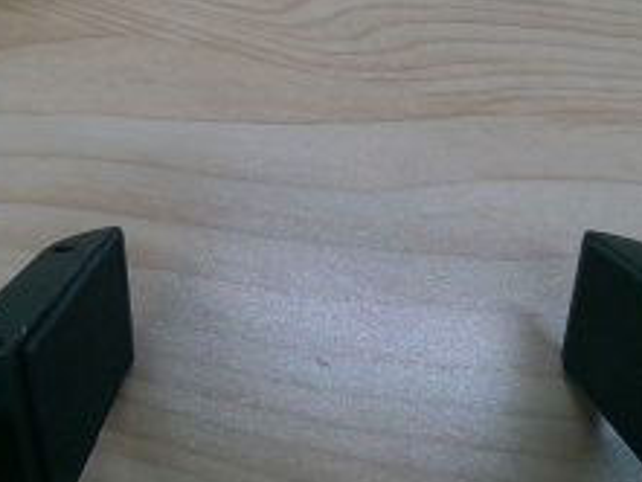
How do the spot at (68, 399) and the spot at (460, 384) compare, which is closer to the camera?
spot at (68, 399)
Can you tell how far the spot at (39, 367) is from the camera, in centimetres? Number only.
6
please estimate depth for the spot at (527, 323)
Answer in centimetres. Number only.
11
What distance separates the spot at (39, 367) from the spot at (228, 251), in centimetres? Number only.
5
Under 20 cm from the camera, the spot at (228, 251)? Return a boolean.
True
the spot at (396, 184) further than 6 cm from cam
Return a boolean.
True
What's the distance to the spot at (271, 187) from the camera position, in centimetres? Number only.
12
